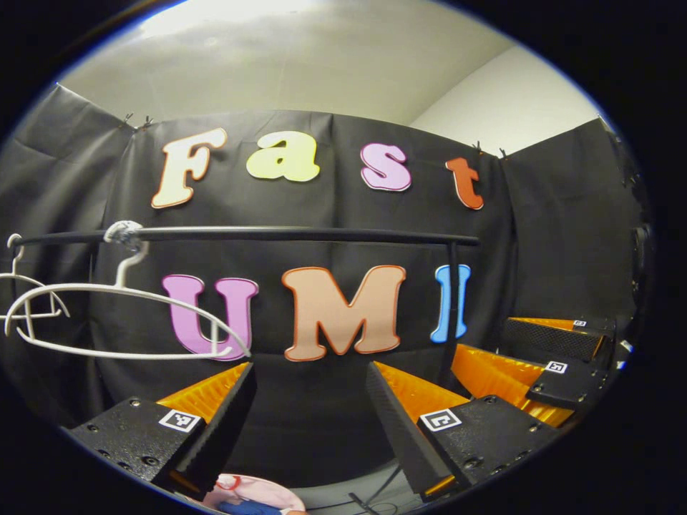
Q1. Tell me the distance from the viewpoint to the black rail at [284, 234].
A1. It's roughly 23.4 cm from the lens.

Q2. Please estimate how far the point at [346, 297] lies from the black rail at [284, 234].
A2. Roughly 40.9 cm in a straight line.

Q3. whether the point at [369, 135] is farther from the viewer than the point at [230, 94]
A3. nope

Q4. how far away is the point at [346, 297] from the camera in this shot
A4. That's 60.8 cm.

